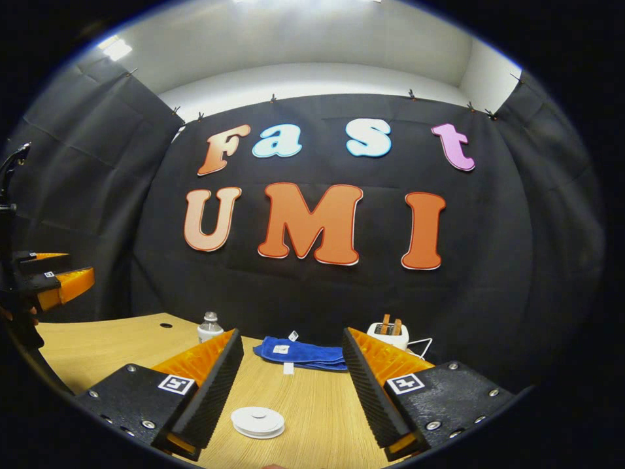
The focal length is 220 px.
**Question:** What's the z-distance of the bottle at (209, 327) from the camera, in inches? Number only.
**Answer:** 14.7

**Question:** What's the z-distance of the spot at pixel (223, 110) from the camera, in inches? Number only.
**Answer:** 40.5

**Question:** What's the z-distance of the blue cloth at (299, 352) from the camera, in inches? Number only.
**Answer:** 22.5

